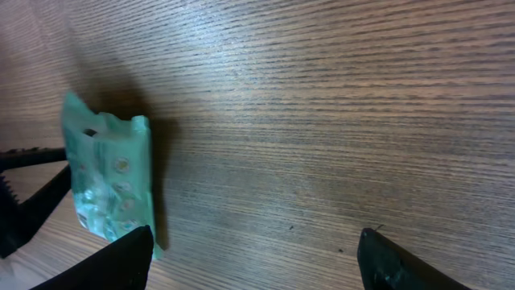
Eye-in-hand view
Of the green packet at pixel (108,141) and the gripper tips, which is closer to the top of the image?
the green packet at pixel (108,141)

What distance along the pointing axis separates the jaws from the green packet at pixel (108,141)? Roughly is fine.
~8 cm

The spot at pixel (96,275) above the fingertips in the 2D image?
no

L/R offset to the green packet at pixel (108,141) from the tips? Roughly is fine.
10 cm left

